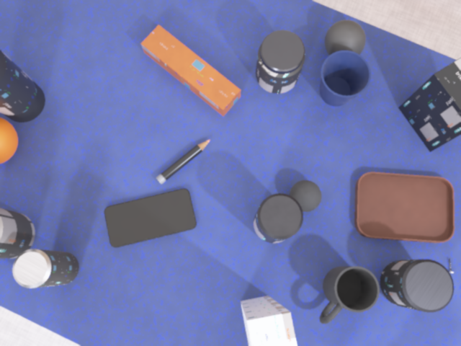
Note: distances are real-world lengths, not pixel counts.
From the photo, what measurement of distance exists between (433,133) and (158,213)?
0.471 meters

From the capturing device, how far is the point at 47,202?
0.810m

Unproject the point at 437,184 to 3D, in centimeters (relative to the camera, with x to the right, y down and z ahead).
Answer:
(35.1, 1.9, 81.4)

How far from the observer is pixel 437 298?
67.4 centimetres

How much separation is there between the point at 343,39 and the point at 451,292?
1.398 ft

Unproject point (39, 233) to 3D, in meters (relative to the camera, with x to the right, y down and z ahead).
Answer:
(-0.317, 0.101, 0.799)

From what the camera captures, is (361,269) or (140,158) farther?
(140,158)

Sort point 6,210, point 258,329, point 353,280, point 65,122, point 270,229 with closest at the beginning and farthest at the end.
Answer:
1. point 258,329
2. point 270,229
3. point 6,210
4. point 353,280
5. point 65,122

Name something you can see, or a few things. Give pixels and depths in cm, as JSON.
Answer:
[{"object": "tray", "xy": [404, 207], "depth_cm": 80.6}, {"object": "can", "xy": [417, 285], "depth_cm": 67.7}]

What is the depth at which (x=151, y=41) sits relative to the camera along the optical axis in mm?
826

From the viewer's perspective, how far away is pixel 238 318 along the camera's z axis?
77.4cm

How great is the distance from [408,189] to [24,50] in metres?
0.717

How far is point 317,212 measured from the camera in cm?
80.7

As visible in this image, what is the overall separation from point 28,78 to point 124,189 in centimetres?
23.7

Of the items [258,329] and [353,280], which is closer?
[258,329]

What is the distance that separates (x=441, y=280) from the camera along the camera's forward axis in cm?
67.9

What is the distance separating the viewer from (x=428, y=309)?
2.201 feet

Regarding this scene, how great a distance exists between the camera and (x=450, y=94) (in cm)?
68.7
